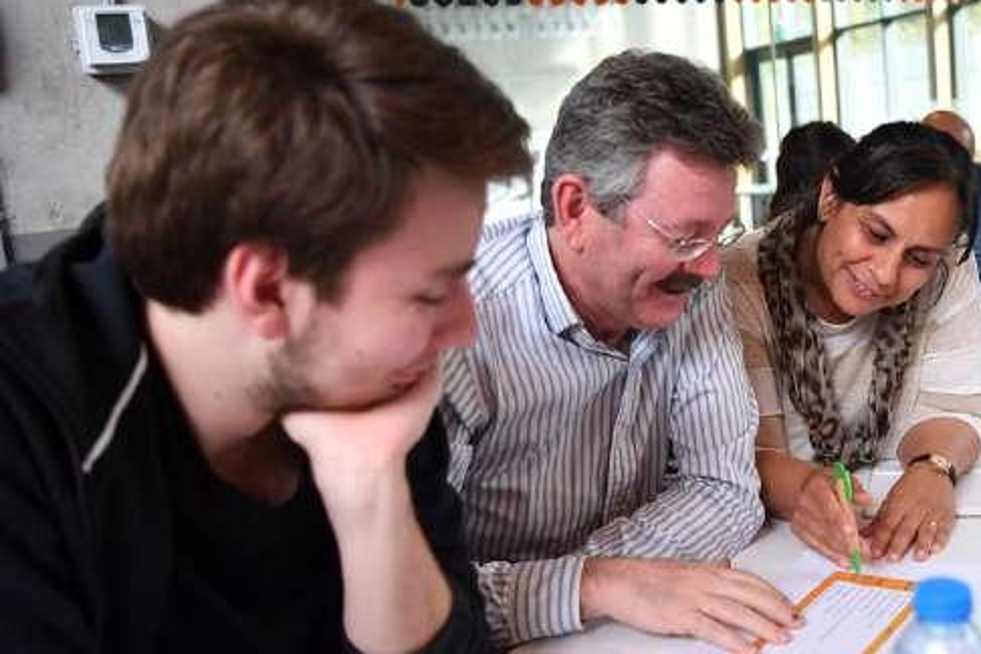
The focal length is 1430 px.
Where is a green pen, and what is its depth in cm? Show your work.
Location: (848, 497)
Edges: (840, 461), (858, 574)
Apparent size = √((858 - 840)² + (574 - 461)²) = 114 px
Real size ≈ 10.6 cm
Depth = focal length · real size / apparent size = 1430 · 10.6 / 114 = 133.0 cm
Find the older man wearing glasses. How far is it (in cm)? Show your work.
Location: (616, 374)
Edges: (604, 616), (632, 51)
Apparent size = √((632 - 604)² + (616 - 51)²) = 566 px
Real size ≈ 51.5 cm
Depth = focal length · real size / apparent size = 1430 · 51.5 / 566 = 130.1 cm
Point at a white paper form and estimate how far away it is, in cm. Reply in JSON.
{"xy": [838, 620], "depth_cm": 114.8}
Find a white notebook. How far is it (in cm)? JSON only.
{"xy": [977, 485], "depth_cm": 144.7}
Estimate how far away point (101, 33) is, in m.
1.838
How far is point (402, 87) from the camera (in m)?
0.859
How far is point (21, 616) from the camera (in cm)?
82.6
